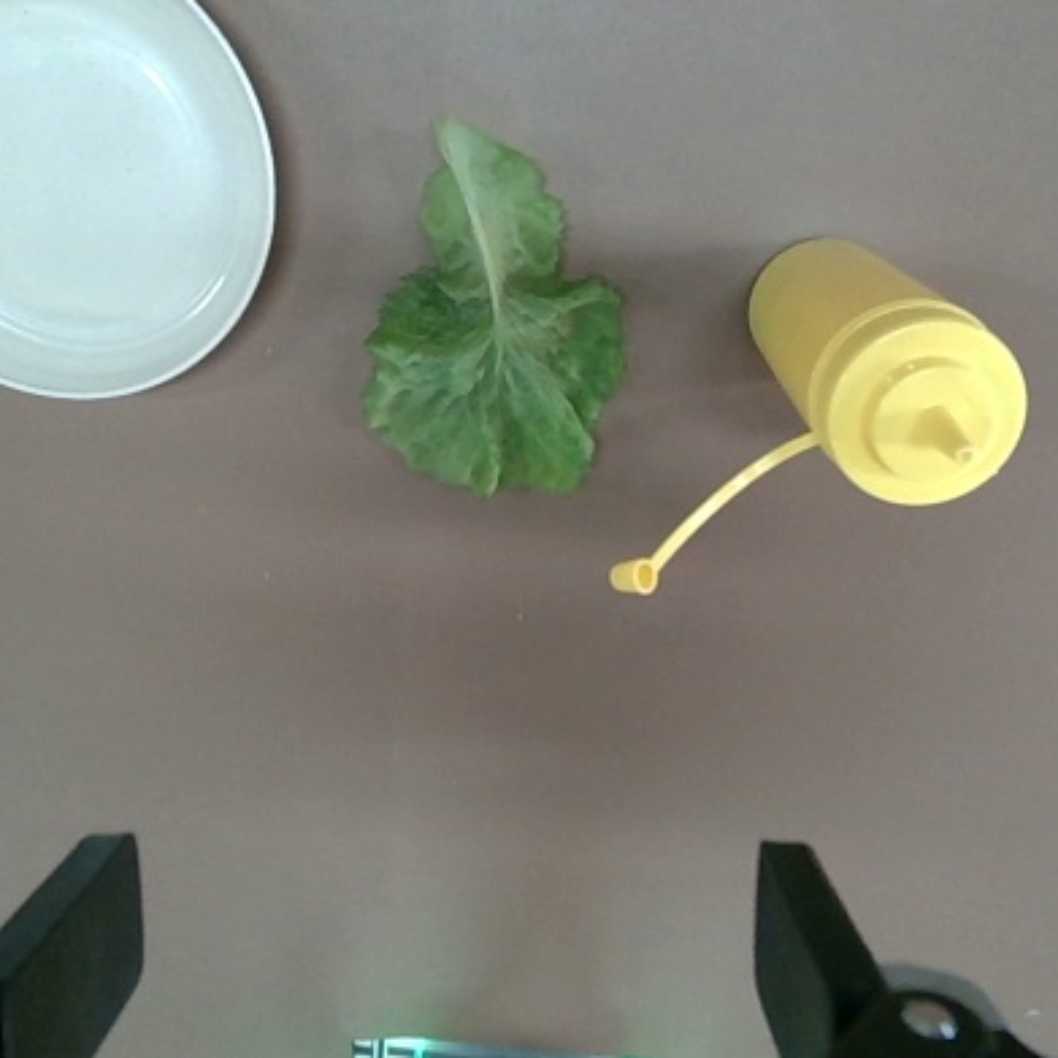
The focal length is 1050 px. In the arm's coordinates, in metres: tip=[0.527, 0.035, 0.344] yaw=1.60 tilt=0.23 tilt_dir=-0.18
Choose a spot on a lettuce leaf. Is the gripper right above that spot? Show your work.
Lettuce leaf: pixel (493, 345)
Spot straight below the gripper: (531, 372)
Offset right in the image ≈ -0.017 m
Offset up in the image ≈ 0.013 m
Image right, in the arm's axes = (cos(yaw), sin(yaw)) = (cos(1.60), sin(1.60)) = (-0.029, 1.000)
Image up, in the arm's axes = (-sin(yaw), cos(yaw)) = (-1.000, -0.029)
Move = offset right · image right + offset up · image up = -0.017 · (-0.029, 1.000) + 0.013 · (-1.000, -0.029) = (-0.013, -0.017) m
New position = tip + move = (0.527, 0.035) + (-0.013, -0.017) = (0.514, 0.018) m
Distance to move = √((-0.013)² + (-0.017)²) = 0.021 m
Lined up (within 0.02 m)? 0.021 ≥ 0.02, so no
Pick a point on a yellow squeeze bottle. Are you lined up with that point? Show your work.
Yellow squeeze bottle: pixel (891, 369)
Spot straight below the gripper: (531, 372)
Offset right in the image ≈ 0.115 m
Offset up in the image ≈ 0.037 m
Image right, in the arm's axes = (cos(yaw), sin(yaw)) = (cos(1.60), sin(1.60)) = (-0.029, 1.000)
Image up, in the arm's axes = (-sin(yaw), cos(yaw)) = (-1.000, -0.029)
Move = offset right · image right + offset up · image up = 0.115 · (-0.029, 1.000) + 0.037 · (-1.000, -0.029) = (-0.040, 0.114) m
New position = tip + move = (0.527, 0.035) + (-0.040, 0.114) = (0.487, 0.149) m
Distance to move = √((-0.040)² + 0.114²) = 0.121 m
Lined up (within 0.02 m)? 0.121 ≥ 0.02, so no
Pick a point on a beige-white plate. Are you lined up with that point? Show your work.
Beige-white plate: pixel (44, 152)
Spot straight below the gripper: (531, 372)
Offset right in the image ≈ -0.214 m
Offset up in the image ≈ 0.098 m
Image right, in the arm's axes = (cos(yaw), sin(yaw)) = (cos(1.60), sin(1.60)) = (-0.029, 1.000)
Image up, in the arm's axes = (-sin(yaw), cos(yaw)) = (-1.000, -0.029)
Move = offset right · image right + offset up · image up = -0.214 · (-0.029, 1.000) + 0.098 · (-1.000, -0.029) = (-0.092, -0.217) m
New position = tip + move = (0.527, 0.035) + (-0.092, -0.217) = (0.435, -0.182) m
Distance to move = √((-0.092)² + (-0.217)²) = 0.236 m
Lined up (within 0.02 m)? 0.236 ≥ 0.02, so no
